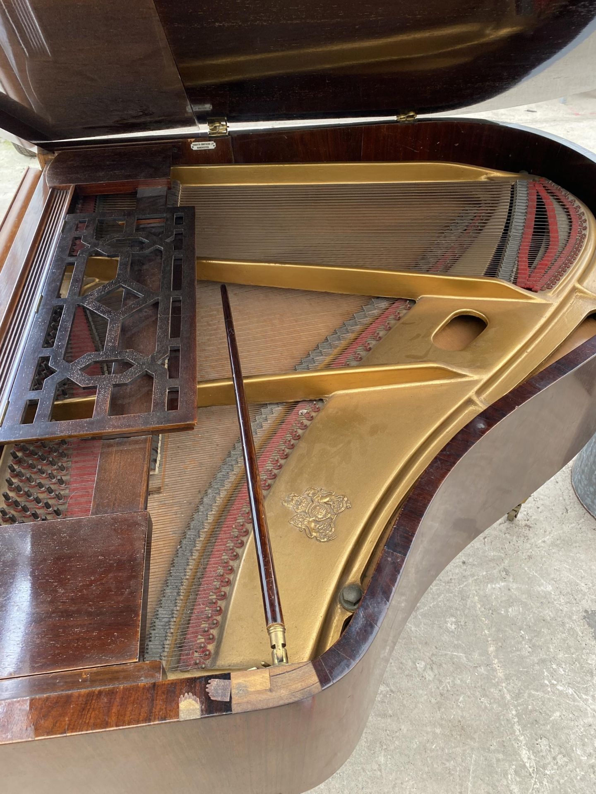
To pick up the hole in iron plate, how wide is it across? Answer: 0.07 m
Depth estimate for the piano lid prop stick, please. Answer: 1.27 m
